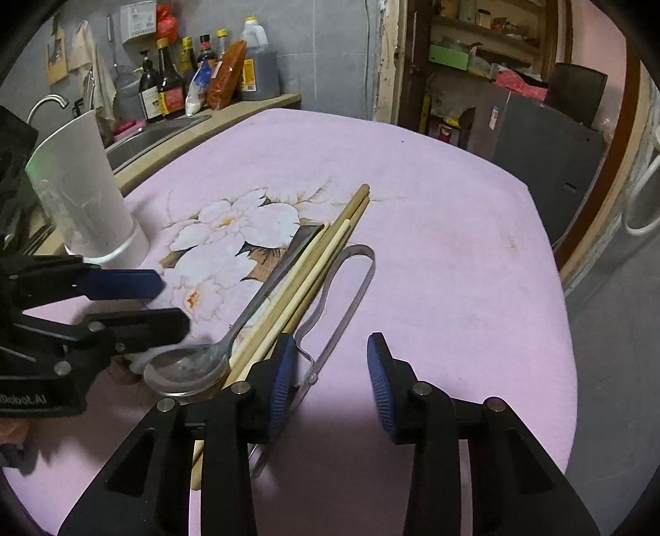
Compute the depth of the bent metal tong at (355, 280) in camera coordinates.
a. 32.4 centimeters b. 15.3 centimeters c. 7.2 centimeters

b

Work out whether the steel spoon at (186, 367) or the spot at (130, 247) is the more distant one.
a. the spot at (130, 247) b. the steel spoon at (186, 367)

a

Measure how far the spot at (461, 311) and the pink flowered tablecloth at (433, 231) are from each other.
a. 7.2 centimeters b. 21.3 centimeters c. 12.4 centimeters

a

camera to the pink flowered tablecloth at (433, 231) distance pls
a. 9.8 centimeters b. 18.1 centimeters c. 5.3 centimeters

b

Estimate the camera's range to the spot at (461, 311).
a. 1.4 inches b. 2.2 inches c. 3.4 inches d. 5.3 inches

d

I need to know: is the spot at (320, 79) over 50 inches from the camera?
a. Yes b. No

b

